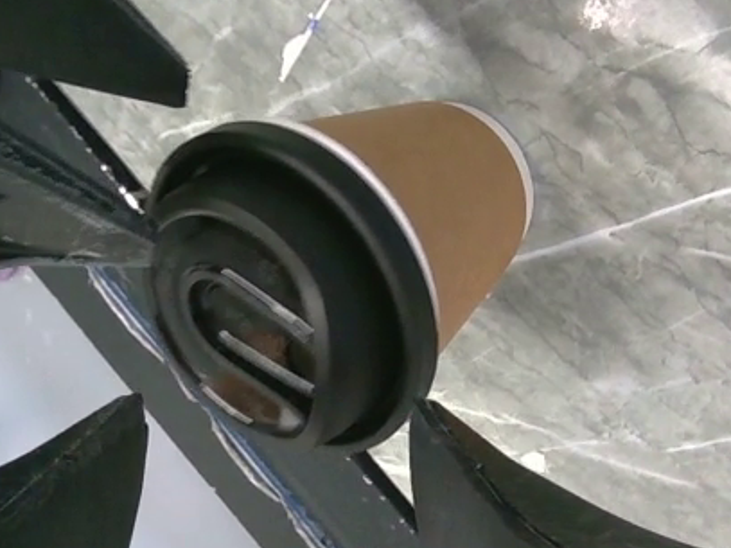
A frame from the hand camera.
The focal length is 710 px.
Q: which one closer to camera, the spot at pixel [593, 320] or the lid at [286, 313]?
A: The lid at [286, 313].
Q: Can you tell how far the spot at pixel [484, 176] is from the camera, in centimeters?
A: Approx. 20.1 centimeters.
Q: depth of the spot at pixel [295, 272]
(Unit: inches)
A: Approx. 5.8 inches.
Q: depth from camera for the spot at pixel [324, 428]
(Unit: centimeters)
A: Approx. 16.1 centimeters.
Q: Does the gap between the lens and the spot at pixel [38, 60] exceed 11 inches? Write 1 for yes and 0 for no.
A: 0
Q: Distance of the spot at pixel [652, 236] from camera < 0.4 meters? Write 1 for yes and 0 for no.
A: 1
